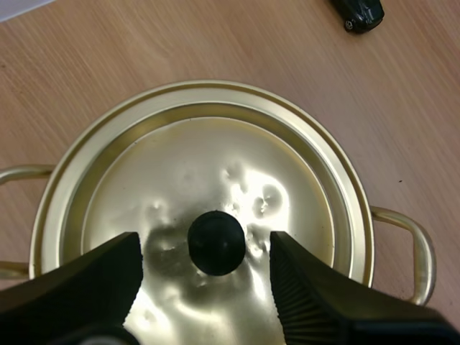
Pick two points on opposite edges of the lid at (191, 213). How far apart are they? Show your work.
Actual size ≈ 17.1 cm
Opposite edges: (38, 213), (368, 213)
Size in pixels = 368 - 38 = 330 px
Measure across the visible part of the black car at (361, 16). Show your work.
Actual size ≈ 3.4 cm
Opposite edges: (341, 16), (383, 16)
Size in pixels = 383 - 341 = 42 px
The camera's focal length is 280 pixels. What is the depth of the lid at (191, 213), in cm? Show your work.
Distance from the camera = focal length × actual size / size in pixels = 280 × 17.1 / 330 = 14.5 cm
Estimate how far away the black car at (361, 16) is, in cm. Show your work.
Distance from the camera = focal length × actual size / size in pixels = 280 × 3.4 / 42 = 22.7 cm
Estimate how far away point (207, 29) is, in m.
0.237
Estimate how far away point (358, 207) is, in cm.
15.4
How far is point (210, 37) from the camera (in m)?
0.237
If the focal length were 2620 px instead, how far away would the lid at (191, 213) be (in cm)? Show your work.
Distance from the camera = focal length × actual size / size in pixels = 2620 × 17.1 / 330 = 135.8 cm
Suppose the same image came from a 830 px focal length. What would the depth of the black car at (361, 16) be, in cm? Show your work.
Distance from the camera = focal length × actual size / size in pixels = 830 × 3.4 / 42 = 67.2 cm
